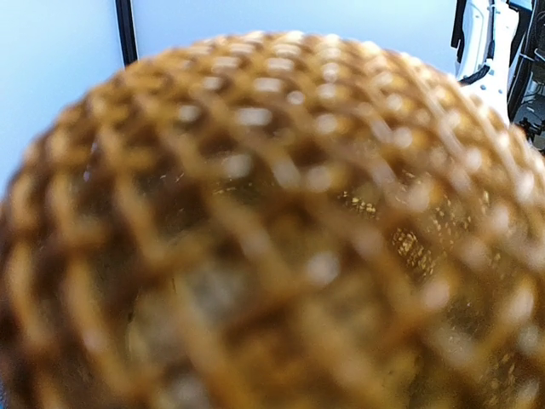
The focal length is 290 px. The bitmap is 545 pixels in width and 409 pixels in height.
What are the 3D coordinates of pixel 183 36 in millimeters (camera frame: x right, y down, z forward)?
(-209, -434, 643)

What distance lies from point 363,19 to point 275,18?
0.20 m

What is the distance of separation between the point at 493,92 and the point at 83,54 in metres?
0.74

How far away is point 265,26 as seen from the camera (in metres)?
0.59

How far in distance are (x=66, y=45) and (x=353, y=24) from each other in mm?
632

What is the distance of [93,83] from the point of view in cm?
58.0

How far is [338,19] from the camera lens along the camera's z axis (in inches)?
21.53

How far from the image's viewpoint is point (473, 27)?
209mm

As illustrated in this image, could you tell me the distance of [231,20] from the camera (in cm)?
59.7

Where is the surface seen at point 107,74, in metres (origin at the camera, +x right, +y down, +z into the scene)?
(-0.402, -0.336, 0.622)

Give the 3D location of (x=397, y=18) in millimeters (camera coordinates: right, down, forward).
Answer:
(294, -416, 511)

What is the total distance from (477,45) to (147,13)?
74.3cm

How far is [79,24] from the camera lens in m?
0.47

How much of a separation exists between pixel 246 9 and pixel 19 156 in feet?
1.90

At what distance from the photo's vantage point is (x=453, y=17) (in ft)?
1.54

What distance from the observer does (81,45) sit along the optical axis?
50.2 centimetres

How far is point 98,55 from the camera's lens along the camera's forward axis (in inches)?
22.26
